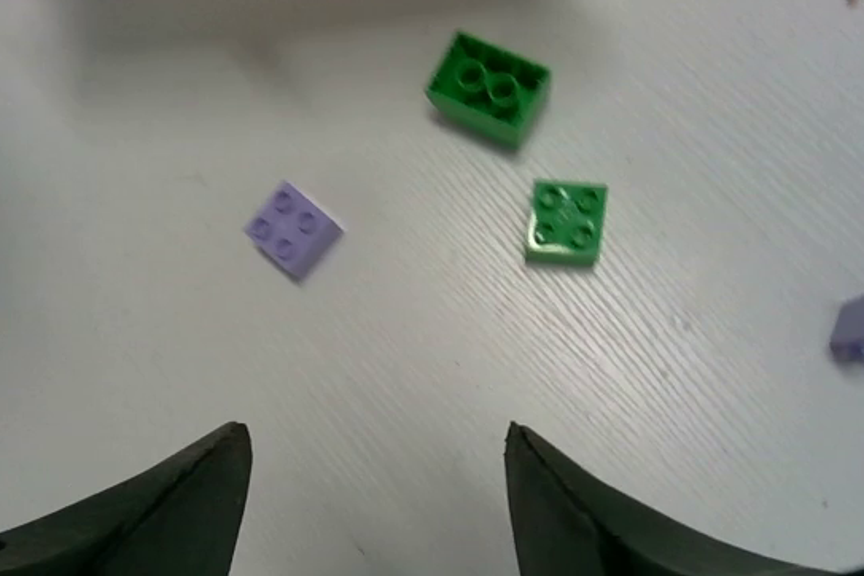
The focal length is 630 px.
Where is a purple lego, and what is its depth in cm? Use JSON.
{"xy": [291, 228], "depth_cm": 28.9}
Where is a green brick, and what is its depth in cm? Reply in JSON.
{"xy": [492, 89], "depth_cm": 27.5}
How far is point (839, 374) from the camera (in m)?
0.258
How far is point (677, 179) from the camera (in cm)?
27.7
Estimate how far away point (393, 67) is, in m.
0.306
